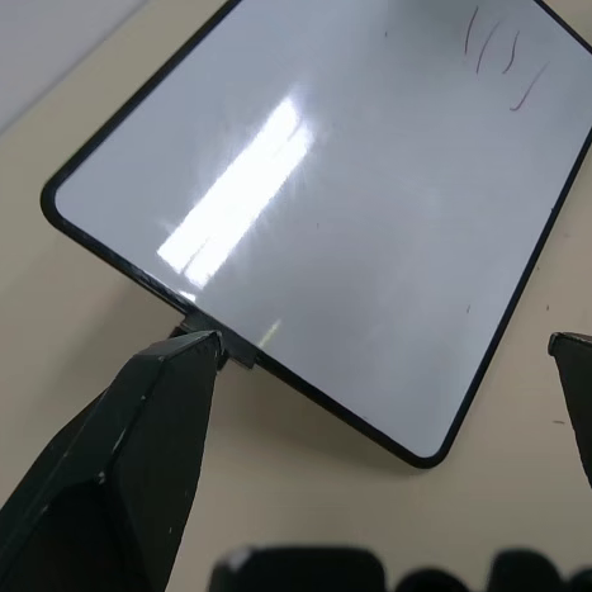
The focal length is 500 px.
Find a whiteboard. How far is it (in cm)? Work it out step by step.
Location: (337, 178)
Endpoints: (189, 42), (529, 270)
Apparent span = √((529 − 189)² + (270 − 42)²) = 409 px
Real span ≈ 19.4 cm
Distance from the camera = focal length × real span / apparent span = 500 × 19.4 / 409 = 23.7 cm
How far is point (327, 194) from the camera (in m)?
0.232
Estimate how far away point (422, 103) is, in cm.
25.7
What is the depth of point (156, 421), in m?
0.070
